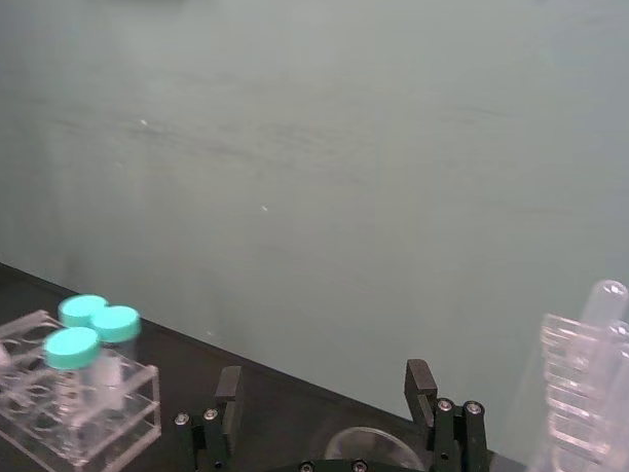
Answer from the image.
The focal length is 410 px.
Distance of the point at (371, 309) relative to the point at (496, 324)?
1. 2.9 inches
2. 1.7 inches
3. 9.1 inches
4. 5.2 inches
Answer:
3
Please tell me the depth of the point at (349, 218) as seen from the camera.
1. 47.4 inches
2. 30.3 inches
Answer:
2
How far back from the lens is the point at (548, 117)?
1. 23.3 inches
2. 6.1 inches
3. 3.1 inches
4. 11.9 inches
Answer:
1
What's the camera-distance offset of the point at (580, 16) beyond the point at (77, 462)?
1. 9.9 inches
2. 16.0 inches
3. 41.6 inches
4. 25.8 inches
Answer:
1
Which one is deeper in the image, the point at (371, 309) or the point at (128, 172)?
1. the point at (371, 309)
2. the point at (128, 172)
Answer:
2
